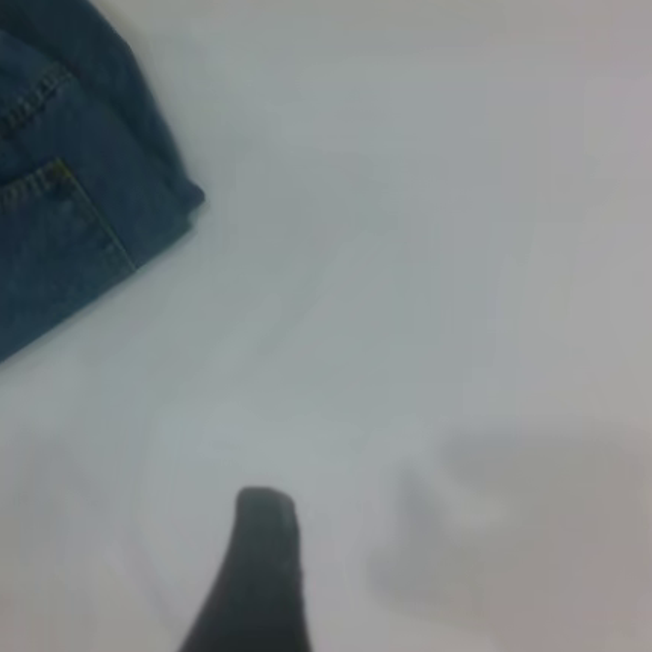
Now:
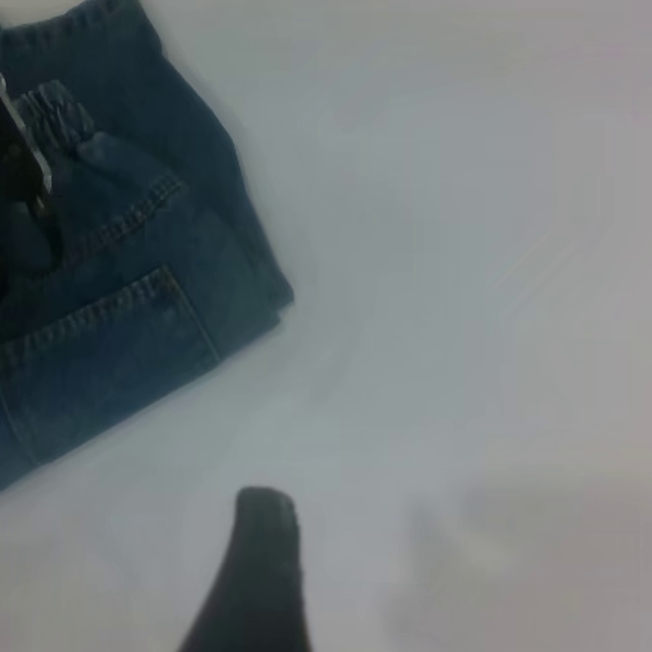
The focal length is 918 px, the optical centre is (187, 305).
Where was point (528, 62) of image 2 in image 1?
[510, 25]
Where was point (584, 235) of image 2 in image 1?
[566, 205]
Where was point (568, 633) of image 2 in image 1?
[548, 610]
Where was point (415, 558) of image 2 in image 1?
[394, 537]
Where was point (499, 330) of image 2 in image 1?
[480, 304]
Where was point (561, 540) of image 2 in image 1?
[542, 517]
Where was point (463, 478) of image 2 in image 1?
[443, 455]
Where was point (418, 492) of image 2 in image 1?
[397, 470]
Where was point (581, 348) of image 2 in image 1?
[563, 322]
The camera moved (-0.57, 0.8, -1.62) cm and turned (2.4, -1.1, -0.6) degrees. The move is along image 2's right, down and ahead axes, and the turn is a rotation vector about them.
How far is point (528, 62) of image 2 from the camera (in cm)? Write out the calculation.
Match in image 1: (510, 25)
Lens distortion: small
Without the rotation = (510, 25) rotated by (-2.4, 1.1, 0.6) degrees = (529, 68)
Parallax in y = 68 - 62 = 6 px, too small to triangulate
Depth by eye: about 57.0 cm
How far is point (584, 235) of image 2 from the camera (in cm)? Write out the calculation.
Match in image 1: (566, 205)
Lens distortion: small
Without the rotation = (566, 205) rotated by (-2.4, 1.1, 0.6) degrees = (586, 247)
Parallax in y = 247 - 235 = 12 px
Pixels from centre = 247 - 305 = -58 px
Depth = (focal length * move down - pixels from centre * move ahead) / parallax = (918 * 0.8 - (-58) * (-1.62)) / 12 = (734.4 - 93.96) / 12 = 640.44 / 12 = 53.4 cm
